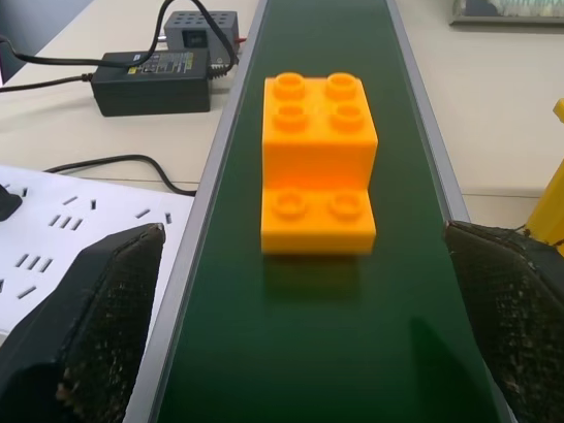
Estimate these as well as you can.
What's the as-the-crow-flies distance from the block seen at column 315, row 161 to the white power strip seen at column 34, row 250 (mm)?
Approximately 152 millimetres.
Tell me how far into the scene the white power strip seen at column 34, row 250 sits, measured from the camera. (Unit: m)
Looks like 0.193 metres.
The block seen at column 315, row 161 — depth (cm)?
It's about 11.8 centimetres away.
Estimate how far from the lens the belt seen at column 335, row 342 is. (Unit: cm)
Looks like 10.8 centimetres.
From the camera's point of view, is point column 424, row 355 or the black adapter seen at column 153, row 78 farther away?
That's the black adapter seen at column 153, row 78.
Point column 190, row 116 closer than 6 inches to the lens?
no
